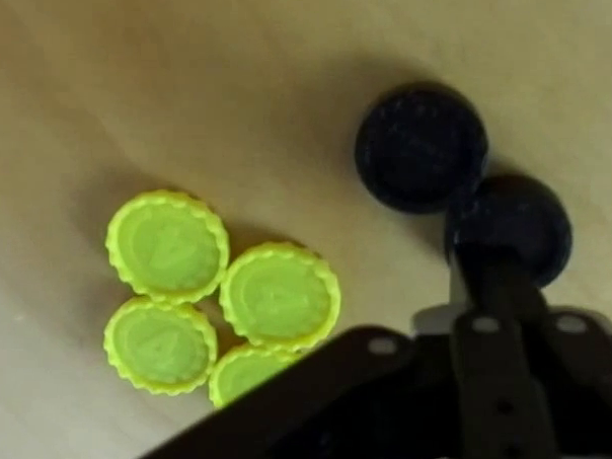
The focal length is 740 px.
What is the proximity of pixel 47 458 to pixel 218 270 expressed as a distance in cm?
10.1

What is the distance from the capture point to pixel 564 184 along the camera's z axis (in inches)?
6.87

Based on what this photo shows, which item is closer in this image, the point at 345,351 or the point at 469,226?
the point at 345,351

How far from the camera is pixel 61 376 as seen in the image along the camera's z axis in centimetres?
22.9

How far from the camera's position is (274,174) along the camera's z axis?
186mm

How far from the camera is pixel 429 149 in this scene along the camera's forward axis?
170 mm

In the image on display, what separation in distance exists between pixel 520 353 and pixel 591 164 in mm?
73

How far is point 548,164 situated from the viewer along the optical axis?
0.567 feet

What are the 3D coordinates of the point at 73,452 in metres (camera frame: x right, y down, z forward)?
(-0.073, 0.070, 0.243)

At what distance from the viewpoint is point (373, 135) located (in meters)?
0.170

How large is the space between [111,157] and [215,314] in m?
0.051

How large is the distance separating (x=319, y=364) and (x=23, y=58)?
0.374 ft

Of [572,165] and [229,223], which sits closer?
[572,165]

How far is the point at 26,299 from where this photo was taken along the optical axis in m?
0.217

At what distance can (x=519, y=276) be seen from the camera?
0.484 ft

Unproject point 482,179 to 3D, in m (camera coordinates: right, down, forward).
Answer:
(0.043, -0.012, 0.176)

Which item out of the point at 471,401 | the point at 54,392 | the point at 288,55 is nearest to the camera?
the point at 471,401

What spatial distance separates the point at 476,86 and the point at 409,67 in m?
0.016

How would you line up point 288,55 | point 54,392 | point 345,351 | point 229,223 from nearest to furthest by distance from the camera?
point 345,351 → point 288,55 → point 229,223 → point 54,392

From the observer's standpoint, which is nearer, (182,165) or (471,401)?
(471,401)

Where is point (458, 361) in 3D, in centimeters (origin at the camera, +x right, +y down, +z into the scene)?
(2.4, 2.0, 11.5)

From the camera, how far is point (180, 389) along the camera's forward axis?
216 millimetres

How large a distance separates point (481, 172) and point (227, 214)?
6.6 centimetres
